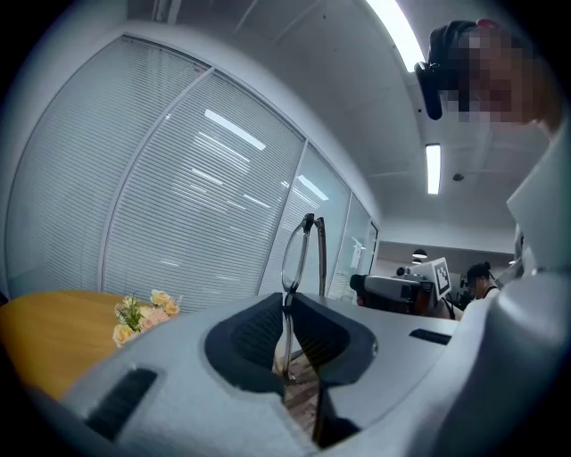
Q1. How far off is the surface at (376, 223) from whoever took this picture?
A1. around 289.8 cm

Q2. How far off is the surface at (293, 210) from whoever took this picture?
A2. around 119.5 cm

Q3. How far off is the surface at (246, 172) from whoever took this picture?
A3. around 91.4 cm

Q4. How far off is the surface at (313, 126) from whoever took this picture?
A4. around 134.0 cm

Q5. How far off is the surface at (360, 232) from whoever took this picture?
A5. around 228.4 cm

